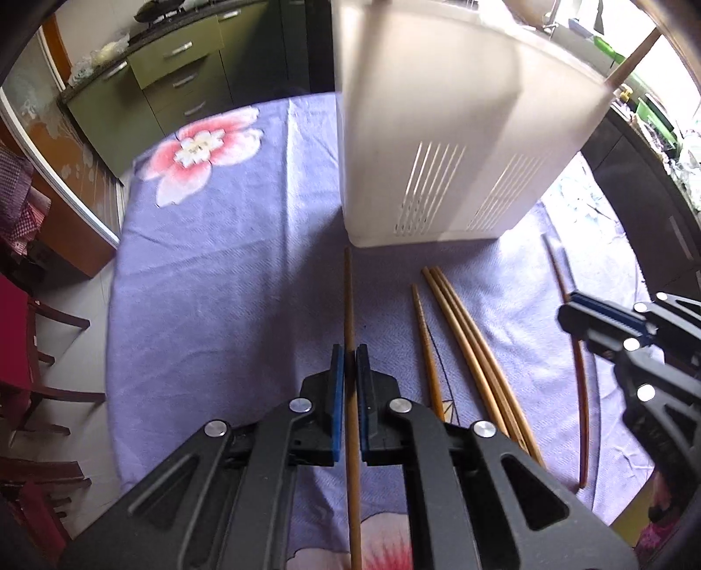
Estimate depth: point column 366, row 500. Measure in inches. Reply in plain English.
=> It's 5.0 inches away.
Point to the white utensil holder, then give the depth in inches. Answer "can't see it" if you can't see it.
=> column 430, row 131, 3.7 inches
